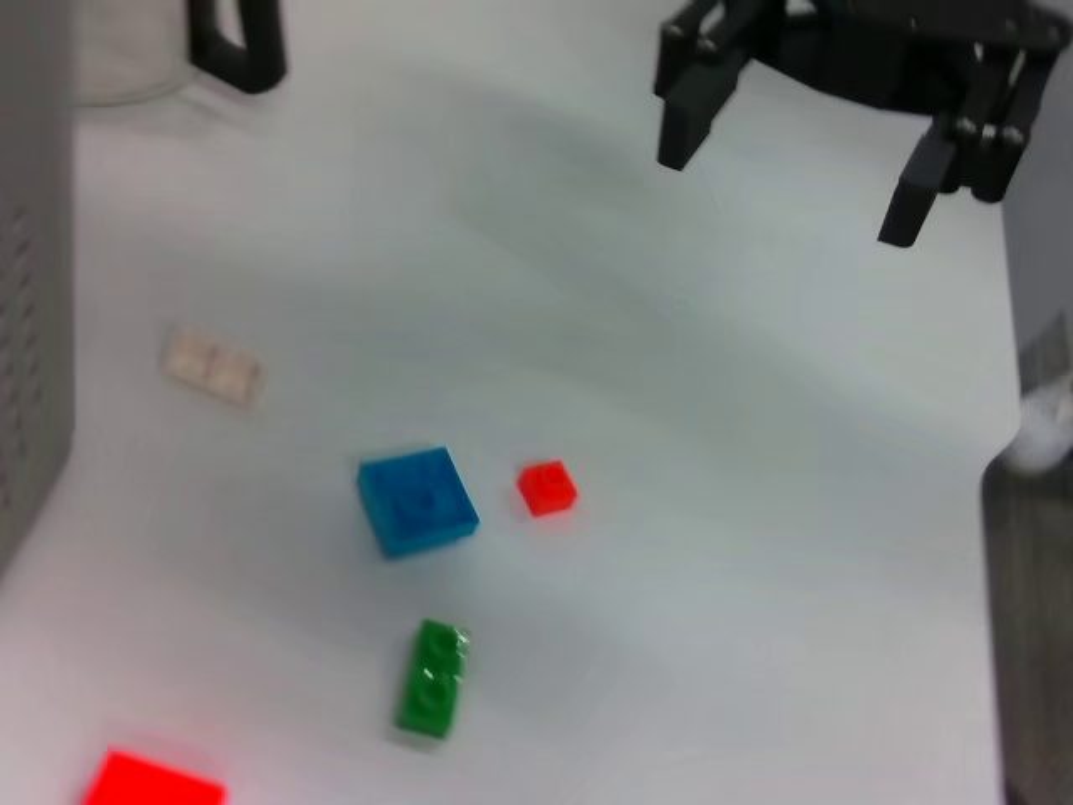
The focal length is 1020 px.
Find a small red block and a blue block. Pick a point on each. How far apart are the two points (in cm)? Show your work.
Small red block: pixel (545, 485), depth: about 36.0 cm
Blue block: pixel (414, 498), depth: about 33.9 cm
Difference in the image plane: about 4.4 cm
Depth difference = 36.0 - 33.9 = 2.1 cm
Straight-line distance = sqrt(difference in the image plane^2 + depth difference^2) = sqrt(4.4^2 + 2.1^2) = 4.9 cm
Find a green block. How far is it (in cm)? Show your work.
Pixel: (426, 708)
Opposite edges: (421, 731), (447, 626)
Size in the image = sqrt((447 - 421)^2 + (731 - 626)^2) = 108 px
Physical size: about 3.2 cm
Distance = focal length * physical size / size in the image = 1020 * 3.2 / 108 = 30.2 cm
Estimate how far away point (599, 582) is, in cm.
35.2
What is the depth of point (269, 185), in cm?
42.6
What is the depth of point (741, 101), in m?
0.579
